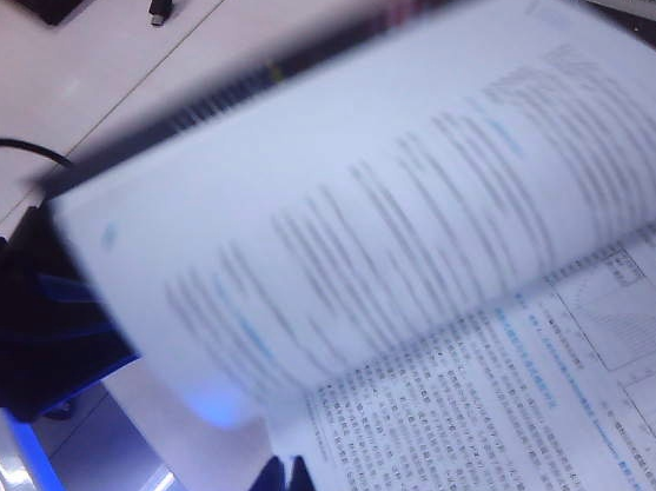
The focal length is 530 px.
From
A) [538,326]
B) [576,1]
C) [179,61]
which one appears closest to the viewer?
[538,326]

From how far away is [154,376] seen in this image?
35.0 centimetres

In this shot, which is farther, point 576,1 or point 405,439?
point 576,1

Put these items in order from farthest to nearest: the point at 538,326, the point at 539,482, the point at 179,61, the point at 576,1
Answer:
the point at 179,61, the point at 576,1, the point at 538,326, the point at 539,482

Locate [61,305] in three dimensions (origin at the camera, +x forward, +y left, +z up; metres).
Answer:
(0.213, 0.104, -0.024)

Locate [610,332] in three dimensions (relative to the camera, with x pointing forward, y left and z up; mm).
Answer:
(248, -132, -41)

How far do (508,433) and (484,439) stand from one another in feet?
0.036

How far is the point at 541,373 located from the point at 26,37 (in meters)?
0.691

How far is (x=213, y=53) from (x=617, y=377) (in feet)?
1.400

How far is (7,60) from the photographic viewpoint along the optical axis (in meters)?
0.647

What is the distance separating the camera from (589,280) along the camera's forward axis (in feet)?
0.863

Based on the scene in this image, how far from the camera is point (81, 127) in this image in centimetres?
52.3

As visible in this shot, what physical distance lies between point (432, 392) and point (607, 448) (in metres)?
0.079

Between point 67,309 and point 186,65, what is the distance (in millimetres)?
355

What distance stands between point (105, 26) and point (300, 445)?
20.63 inches

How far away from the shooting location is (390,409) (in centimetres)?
26.8

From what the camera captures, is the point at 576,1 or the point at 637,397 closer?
the point at 637,397

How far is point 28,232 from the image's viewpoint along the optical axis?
0.730 ft

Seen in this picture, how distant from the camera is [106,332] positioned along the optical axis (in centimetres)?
21.5

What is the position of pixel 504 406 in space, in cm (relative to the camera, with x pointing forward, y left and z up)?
(25.0, -8.3, -7.6)

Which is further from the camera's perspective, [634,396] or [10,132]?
[10,132]

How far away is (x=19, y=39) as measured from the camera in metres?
0.662

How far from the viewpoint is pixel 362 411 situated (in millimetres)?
272
